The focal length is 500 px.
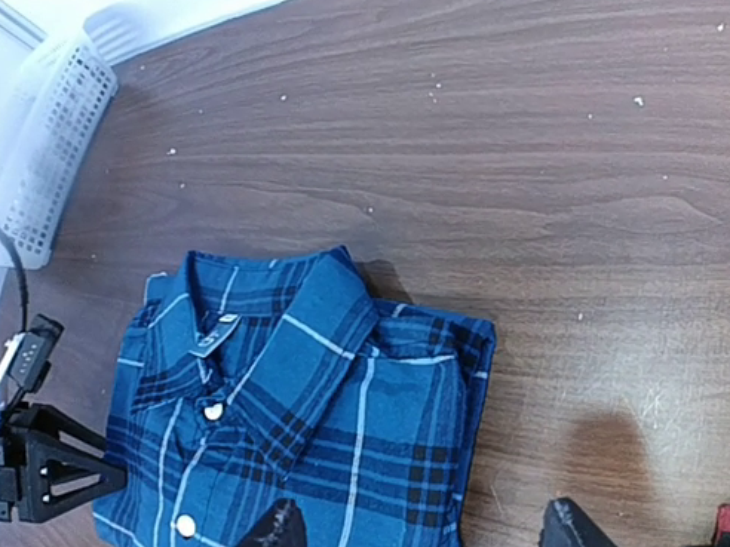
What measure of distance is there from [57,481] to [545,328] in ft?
1.175

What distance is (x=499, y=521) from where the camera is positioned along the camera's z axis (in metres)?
0.226

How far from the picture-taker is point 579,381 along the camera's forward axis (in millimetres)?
229

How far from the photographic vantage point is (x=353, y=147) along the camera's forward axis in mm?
348

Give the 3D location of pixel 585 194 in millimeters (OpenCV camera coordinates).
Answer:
(121, -43, 256)

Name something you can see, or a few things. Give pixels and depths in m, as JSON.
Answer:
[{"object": "plaid shirt", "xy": [304, 426], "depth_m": 0.251}, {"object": "basket", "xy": [45, 144], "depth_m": 0.502}]

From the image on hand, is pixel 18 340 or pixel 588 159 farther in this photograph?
pixel 18 340

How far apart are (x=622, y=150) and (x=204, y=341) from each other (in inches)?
10.77

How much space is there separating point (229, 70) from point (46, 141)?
0.249 meters

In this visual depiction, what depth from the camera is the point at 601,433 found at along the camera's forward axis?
0.215m

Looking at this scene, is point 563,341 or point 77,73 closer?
point 563,341

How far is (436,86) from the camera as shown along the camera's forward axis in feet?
1.083

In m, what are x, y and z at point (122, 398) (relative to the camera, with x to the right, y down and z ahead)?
(-0.185, 0.094, 0.346)

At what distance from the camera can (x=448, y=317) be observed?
263 millimetres

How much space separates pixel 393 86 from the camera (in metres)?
0.349

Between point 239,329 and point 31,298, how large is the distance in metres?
0.417

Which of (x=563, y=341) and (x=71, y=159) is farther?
(x=71, y=159)

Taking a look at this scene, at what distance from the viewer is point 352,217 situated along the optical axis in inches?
12.93
